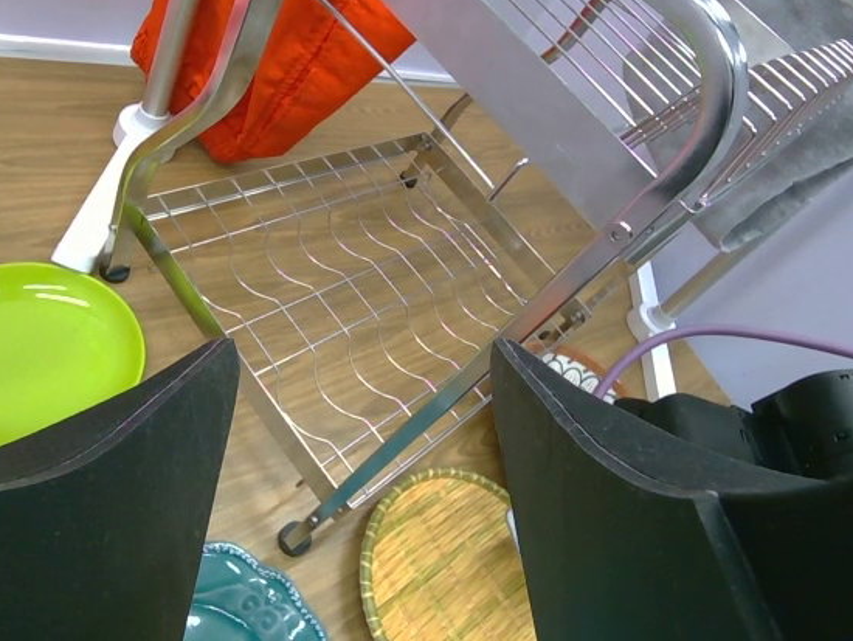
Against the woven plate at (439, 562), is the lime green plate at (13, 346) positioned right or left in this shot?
left
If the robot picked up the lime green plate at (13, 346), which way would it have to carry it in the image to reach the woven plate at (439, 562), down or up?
down
